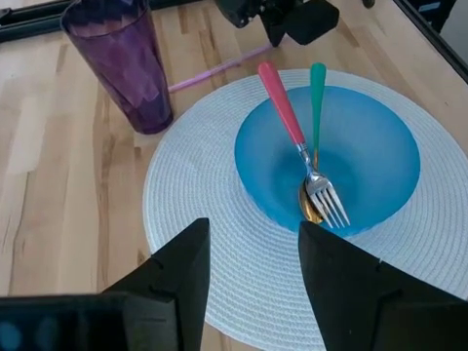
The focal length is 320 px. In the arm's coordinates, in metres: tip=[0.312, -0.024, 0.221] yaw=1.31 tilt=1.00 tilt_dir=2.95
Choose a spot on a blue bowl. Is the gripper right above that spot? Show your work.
Blue bowl: pixel (372, 160)
Where the gripper would land: (269, 344)
Offset right in the image ≈ 0.124 m
Offset up in the image ≈ 0.169 m
Image right, in the arm's axes = (cos(yaw), sin(yaw)) = (cos(1.31), sin(1.31)) = (0.258, 0.966)
Image up, in the arm's axes = (-sin(yaw), cos(yaw)) = (-0.966, 0.258)
Move = offset right × image right + offset up × image up = 0.124 × (0.258, 0.966) + 0.169 × (-0.966, 0.258) = (-0.131, 0.163) m
Target = tip + move = (0.312, -0.024) + (-0.131, 0.163) = (0.181, 0.139) m
Length of the move = √((-0.131)² + 0.163²) = 0.209 m
Lined up (within 0.02 m)? 0.209 ≥ 0.02, so no
